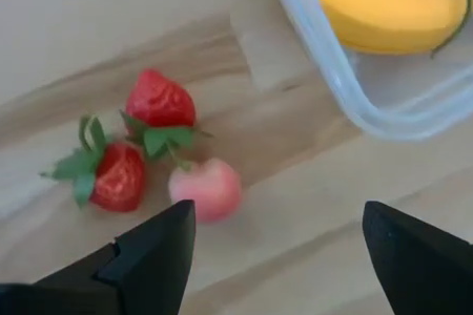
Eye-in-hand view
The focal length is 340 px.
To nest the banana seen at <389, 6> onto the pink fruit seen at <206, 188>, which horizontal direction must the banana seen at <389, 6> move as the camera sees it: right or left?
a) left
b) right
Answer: a) left
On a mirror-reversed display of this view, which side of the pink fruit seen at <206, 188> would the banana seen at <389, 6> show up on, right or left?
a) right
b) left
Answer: b) left
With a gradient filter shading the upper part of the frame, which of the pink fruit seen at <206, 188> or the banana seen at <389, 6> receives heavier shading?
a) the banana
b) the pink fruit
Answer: a) the banana
